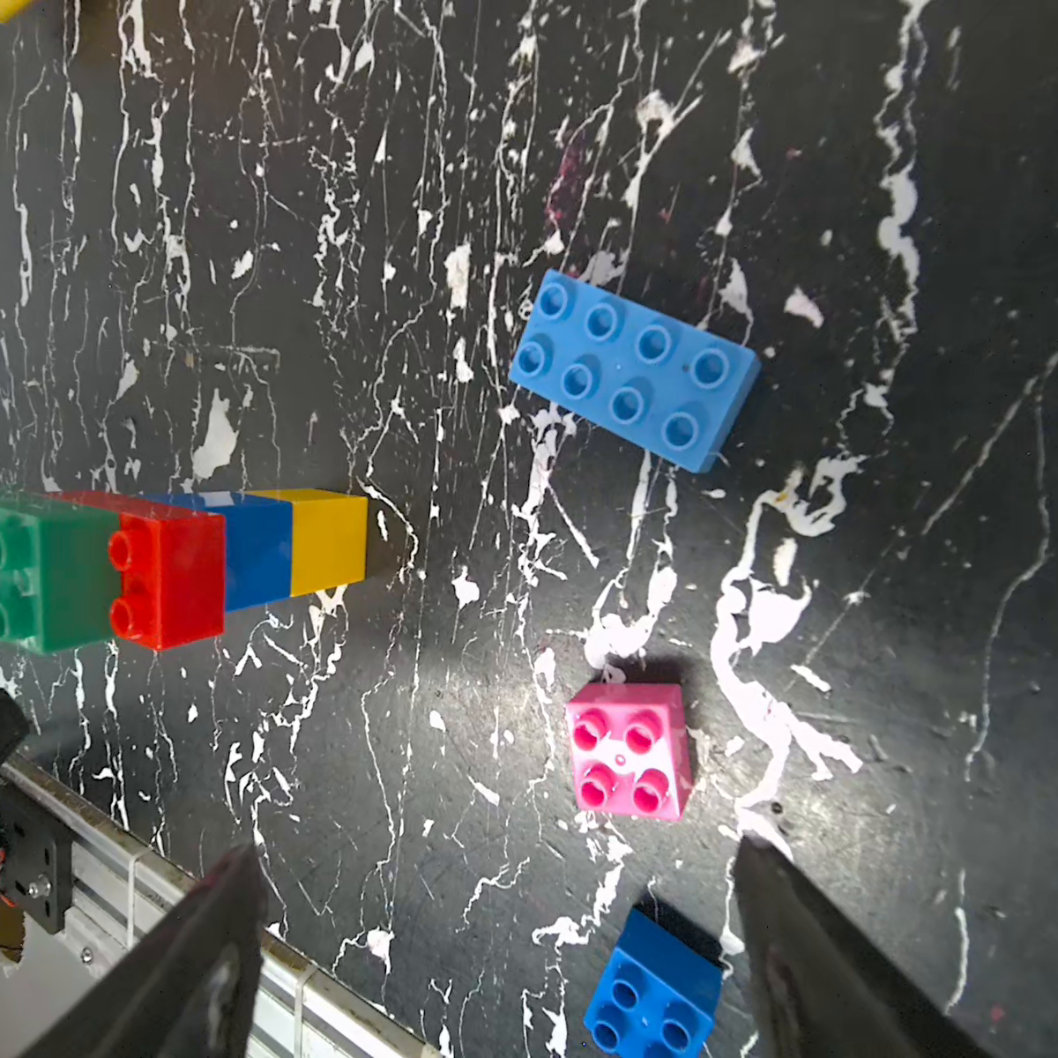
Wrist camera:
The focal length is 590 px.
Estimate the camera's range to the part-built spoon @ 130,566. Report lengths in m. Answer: 0.148m.
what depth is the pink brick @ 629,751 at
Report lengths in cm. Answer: Approximately 17.2cm.
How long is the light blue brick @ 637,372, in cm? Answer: Approximately 6.5cm.
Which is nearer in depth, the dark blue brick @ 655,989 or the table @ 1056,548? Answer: The table is the nearer one.
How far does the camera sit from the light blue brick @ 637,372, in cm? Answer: I'd estimate 16.1cm.
